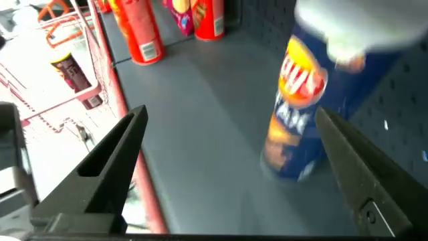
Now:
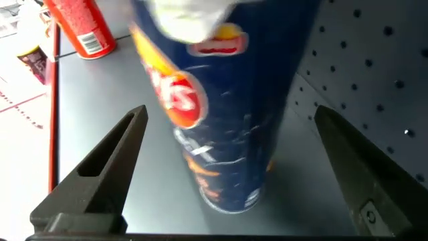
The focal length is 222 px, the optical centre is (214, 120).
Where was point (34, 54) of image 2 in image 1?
[67, 61]
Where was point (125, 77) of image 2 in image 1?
[183, 79]
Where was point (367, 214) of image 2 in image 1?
on the gripper
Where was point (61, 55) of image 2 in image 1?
[117, 61]
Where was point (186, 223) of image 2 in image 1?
[264, 189]
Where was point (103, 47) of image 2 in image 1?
[157, 55]
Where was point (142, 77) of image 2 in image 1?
[198, 79]
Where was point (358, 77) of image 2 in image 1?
[394, 76]
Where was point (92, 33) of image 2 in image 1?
[151, 43]
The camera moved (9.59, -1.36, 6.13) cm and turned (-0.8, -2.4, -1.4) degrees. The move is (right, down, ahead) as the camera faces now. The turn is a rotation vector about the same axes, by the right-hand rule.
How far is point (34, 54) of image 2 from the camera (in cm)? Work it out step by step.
Match in image 1: (67, 61)
Lens distortion: small
Without the rotation = (67, 61) rotated by (0.8, 2.4, 1.4) degrees = (81, 56)
Parallax in x = 81 - 34 = 47 px
Pixels from centre = 81 - 214 = -133 px
Depth = (focal length × move right - pixels from centre × move ahead) / parallax = (222 × 9.59 - (-133) × 6.13) / 47 = (2128.98 - (-815.29)) / 47 = 2944.27 / 47 = 62.6 cm
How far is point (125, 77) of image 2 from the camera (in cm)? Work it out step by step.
Match in image 1: (183, 79)
Lens distortion: small
Without the rotation = (183, 79) rotated by (0.8, 2.4, 1.4) degrees = (193, 75)
Parallax in x = 193 - 125 = 68 px
Pixels from centre = 193 - 214 = -21 px
Depth = (focal length × move right - pixels from centre × move ahead) / parallax = (222 × 9.59 - (-21) × 6.13) / 68 = (2128.98 - (-128.73)) / 68 = 2257.71 / 68 = 33.2 cm
